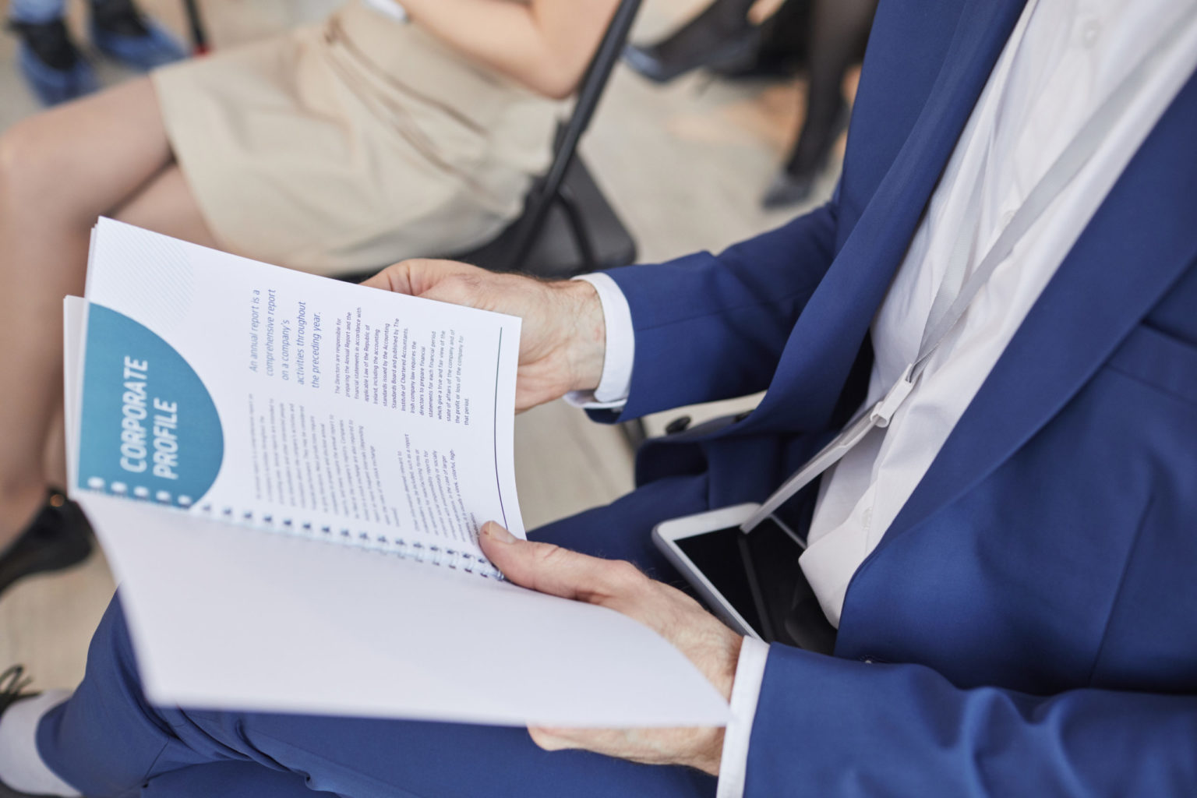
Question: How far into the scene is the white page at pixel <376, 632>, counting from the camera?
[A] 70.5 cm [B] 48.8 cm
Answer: [B]

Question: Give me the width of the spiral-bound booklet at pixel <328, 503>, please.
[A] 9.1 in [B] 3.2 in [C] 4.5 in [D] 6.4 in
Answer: [A]

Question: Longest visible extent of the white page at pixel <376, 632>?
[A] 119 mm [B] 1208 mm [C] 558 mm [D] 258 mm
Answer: [D]

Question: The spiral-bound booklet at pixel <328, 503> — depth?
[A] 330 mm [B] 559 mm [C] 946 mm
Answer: [B]

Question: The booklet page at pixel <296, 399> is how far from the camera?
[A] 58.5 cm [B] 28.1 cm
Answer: [A]

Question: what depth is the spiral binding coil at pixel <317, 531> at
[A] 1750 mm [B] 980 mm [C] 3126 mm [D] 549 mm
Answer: [D]

